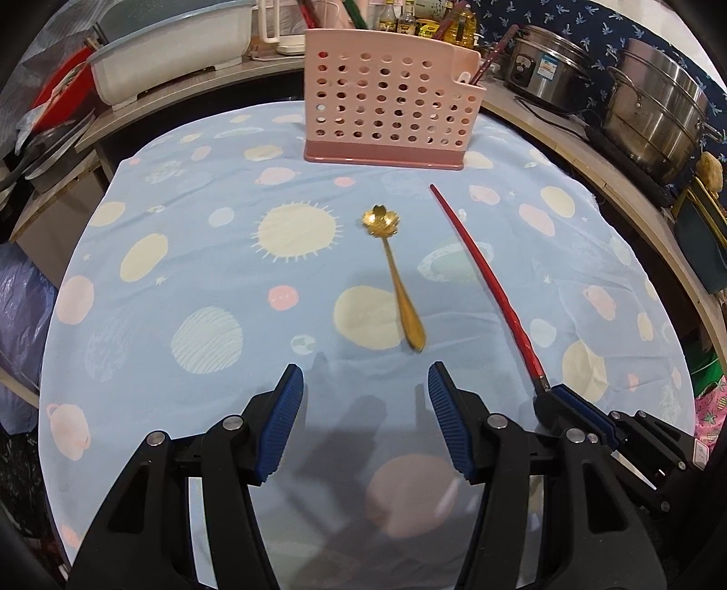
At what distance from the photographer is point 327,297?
0.574 ft

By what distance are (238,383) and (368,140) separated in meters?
0.25

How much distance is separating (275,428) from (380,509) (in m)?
0.08

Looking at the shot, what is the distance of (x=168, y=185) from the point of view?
23.7 cm

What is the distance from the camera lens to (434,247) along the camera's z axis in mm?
208

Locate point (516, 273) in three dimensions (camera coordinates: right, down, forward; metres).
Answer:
(0.123, -0.017, 0.202)

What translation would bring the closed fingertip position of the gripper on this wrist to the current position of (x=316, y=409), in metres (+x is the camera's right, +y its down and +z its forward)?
(-0.025, 0.025, 0.005)

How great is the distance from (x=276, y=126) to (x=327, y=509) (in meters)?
0.41

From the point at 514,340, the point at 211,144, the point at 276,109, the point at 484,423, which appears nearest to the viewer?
the point at 484,423

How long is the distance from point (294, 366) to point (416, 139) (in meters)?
0.25

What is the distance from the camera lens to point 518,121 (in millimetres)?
404

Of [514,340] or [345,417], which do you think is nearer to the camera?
[345,417]

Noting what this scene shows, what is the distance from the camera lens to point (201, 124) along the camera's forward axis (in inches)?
13.50

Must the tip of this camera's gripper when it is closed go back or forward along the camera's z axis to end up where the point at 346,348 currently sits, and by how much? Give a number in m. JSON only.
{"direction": "forward", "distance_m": 0.026}

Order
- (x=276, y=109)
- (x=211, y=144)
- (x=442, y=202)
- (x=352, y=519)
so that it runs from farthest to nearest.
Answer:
(x=276, y=109)
(x=211, y=144)
(x=442, y=202)
(x=352, y=519)

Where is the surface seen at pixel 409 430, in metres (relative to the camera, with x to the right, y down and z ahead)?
(0.024, 0.071, 0.132)

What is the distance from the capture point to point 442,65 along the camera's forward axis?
0.18 m

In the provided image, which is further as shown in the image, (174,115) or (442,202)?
(174,115)

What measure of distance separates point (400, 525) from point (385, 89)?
32.2cm

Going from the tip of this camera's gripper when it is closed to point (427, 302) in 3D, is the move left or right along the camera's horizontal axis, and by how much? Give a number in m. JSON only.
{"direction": "right", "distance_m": 0.041}

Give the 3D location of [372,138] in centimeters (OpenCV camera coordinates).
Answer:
(0.9, -15.9, 25.3)

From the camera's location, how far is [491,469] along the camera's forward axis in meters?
0.06

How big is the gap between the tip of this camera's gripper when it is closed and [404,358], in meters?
0.03

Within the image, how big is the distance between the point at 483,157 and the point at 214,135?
1.227ft

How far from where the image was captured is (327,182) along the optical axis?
0.25 m

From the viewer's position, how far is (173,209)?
21.4 cm

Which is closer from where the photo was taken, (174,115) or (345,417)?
(345,417)
